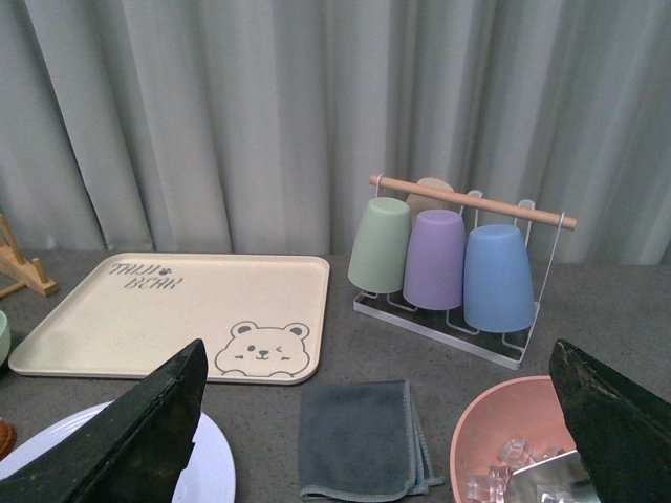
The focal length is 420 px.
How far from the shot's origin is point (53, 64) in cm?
57.2

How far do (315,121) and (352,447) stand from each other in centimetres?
45.6

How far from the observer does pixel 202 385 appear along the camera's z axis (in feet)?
0.321

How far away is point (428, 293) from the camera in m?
0.498

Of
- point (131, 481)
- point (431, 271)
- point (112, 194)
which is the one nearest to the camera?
point (131, 481)

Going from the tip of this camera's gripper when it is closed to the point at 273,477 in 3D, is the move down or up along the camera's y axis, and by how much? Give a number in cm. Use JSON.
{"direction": "down", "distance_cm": 18.3}

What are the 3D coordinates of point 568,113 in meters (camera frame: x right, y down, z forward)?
(0.359, -0.221, 0.639)

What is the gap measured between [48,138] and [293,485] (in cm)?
62.9

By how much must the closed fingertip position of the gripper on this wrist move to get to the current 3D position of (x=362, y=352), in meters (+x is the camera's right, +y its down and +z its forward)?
(0.025, 0.099, 0.427)

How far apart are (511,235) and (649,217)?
16.01 inches

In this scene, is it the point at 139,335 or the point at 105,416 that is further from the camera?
the point at 139,335

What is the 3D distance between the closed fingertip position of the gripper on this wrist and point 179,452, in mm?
46

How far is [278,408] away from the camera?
45.5 centimetres

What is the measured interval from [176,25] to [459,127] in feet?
1.382

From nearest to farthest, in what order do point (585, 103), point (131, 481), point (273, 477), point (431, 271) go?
1. point (131, 481)
2. point (273, 477)
3. point (431, 271)
4. point (585, 103)

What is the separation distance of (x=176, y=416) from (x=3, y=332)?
55.9 cm

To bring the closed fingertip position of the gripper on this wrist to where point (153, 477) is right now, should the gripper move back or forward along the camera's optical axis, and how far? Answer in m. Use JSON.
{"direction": "back", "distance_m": 0.024}

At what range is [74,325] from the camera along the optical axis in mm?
581

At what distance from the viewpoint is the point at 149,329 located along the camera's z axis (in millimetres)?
571

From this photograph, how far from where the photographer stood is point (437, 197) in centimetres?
53.2

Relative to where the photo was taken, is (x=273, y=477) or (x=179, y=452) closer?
(x=179, y=452)

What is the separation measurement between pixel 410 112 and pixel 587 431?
2.075ft

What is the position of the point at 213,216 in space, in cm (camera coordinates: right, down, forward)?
(-20.9, -6.8, 71.0)

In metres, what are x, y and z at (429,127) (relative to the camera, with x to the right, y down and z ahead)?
(0.146, -0.203, 0.653)

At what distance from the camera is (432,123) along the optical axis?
0.647 meters

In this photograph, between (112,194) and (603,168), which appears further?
(112,194)

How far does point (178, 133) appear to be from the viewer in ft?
2.043
